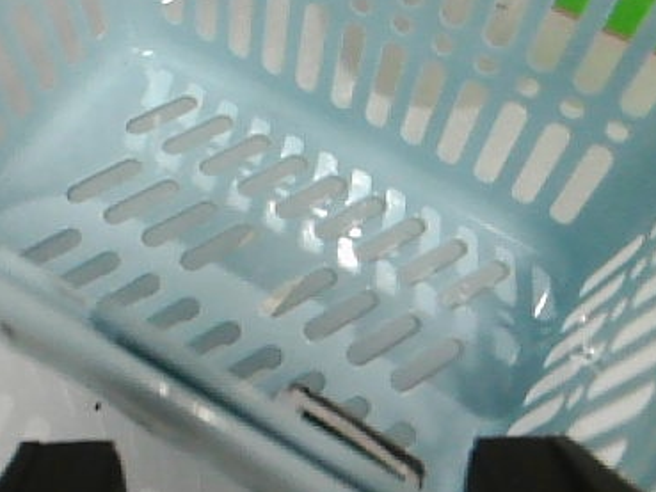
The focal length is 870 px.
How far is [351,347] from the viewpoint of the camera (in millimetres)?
386

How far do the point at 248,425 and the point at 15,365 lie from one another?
0.743ft

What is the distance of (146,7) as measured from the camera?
16.90 inches

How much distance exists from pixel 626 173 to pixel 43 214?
0.829ft

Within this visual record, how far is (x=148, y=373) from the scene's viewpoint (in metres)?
0.186

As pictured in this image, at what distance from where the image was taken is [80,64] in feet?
1.370

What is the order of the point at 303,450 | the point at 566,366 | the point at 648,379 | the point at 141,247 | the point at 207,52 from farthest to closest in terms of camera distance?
the point at 207,52
the point at 141,247
the point at 566,366
the point at 648,379
the point at 303,450

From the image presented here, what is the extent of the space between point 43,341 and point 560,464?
12.3cm

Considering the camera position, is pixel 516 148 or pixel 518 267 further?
pixel 518 267

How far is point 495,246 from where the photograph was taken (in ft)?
1.371

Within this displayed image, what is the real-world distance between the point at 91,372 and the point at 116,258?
0.212 metres

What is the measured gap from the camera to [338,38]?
0.386m

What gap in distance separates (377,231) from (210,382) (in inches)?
9.31

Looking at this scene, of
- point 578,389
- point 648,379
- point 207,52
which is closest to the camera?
point 648,379

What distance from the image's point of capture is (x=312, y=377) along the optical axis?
14.84 inches

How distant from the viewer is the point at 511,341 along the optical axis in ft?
1.300

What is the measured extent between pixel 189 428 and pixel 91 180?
251 millimetres

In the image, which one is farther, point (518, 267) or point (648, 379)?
point (518, 267)

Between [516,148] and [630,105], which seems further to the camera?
[516,148]

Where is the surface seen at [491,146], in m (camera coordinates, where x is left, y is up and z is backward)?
(-0.072, 0.044, -0.396)

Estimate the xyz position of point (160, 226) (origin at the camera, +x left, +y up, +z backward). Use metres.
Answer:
(0.078, 0.009, -0.403)

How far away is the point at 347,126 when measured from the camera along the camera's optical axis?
0.426 meters

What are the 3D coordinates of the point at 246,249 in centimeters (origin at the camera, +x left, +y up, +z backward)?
(3.8, -0.2, -40.3)
